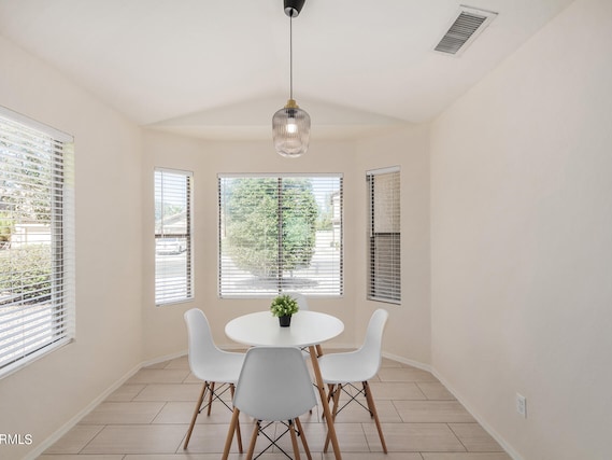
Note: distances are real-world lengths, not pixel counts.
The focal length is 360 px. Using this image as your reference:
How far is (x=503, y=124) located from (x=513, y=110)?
0.41 ft

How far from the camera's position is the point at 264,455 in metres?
2.24

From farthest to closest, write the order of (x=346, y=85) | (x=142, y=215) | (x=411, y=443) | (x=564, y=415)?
(x=142, y=215) > (x=346, y=85) > (x=411, y=443) > (x=564, y=415)

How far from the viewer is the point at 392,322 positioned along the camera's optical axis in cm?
389

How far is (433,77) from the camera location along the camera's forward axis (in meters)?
2.74

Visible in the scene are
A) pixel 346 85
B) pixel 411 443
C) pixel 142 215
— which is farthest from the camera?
pixel 142 215

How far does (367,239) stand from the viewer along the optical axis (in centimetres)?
414

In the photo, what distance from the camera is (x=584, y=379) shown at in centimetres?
172

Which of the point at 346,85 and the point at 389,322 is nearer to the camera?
the point at 346,85

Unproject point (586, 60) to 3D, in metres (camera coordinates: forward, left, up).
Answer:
(1.70, -1.32, 0.80)

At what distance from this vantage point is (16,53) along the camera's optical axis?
2067 millimetres

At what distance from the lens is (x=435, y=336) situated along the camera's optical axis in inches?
138

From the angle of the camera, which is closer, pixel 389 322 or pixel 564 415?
pixel 564 415

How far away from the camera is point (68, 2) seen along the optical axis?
6.04ft

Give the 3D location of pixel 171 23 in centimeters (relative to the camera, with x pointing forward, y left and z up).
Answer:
(219, 83, 128)

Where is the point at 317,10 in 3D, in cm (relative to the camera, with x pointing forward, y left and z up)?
(215, -7, 133)

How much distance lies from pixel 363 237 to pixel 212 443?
2582 mm

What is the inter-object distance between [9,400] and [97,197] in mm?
1529

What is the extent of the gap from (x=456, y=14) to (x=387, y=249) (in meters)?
2.46

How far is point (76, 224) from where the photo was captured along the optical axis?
8.66 feet

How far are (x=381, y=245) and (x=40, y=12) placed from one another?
3420mm

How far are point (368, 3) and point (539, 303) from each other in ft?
6.43

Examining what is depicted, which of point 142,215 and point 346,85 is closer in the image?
point 346,85
